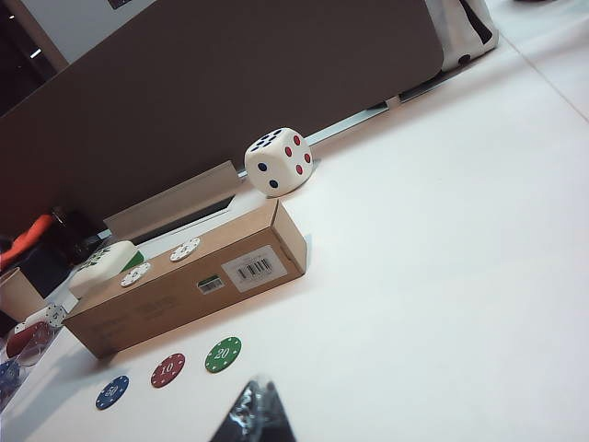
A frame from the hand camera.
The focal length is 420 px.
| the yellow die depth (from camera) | not in this picture |
